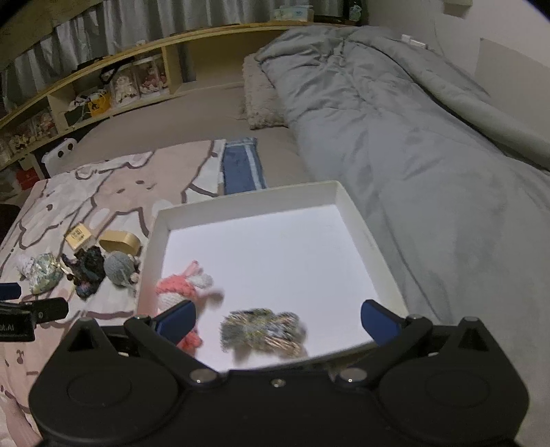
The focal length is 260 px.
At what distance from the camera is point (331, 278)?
346 mm

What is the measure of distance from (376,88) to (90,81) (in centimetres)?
149.2

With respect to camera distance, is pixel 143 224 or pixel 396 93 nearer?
pixel 143 224

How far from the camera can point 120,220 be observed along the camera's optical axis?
0.454 m

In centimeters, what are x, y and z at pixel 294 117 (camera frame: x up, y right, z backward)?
(30.2, 3.4, -59.1)

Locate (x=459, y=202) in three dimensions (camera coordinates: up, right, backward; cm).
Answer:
(4.4, 21.7, -25.5)

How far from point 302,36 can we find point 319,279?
748 millimetres

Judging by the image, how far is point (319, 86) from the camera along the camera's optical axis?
22.73 inches

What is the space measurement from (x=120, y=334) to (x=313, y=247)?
1.083 feet

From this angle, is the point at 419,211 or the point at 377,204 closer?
the point at 419,211

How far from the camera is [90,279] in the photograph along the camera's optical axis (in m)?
0.328

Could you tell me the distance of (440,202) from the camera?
26.8 centimetres

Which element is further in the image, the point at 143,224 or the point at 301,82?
the point at 301,82

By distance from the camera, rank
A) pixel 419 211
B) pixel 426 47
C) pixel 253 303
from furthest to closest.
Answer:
1. pixel 426 47
2. pixel 253 303
3. pixel 419 211

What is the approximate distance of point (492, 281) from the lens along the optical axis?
18.8cm

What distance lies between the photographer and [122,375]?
0.048 metres

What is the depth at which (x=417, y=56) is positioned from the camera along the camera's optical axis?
1.643 ft

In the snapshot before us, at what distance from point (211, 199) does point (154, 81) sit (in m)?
0.996

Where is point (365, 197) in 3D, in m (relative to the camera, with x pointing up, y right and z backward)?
(0.063, 0.129, -0.374)

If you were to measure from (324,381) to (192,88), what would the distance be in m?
1.282

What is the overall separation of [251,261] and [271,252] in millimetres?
33

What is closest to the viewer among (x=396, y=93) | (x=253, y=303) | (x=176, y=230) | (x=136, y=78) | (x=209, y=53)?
(x=253, y=303)

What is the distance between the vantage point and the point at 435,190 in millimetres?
281
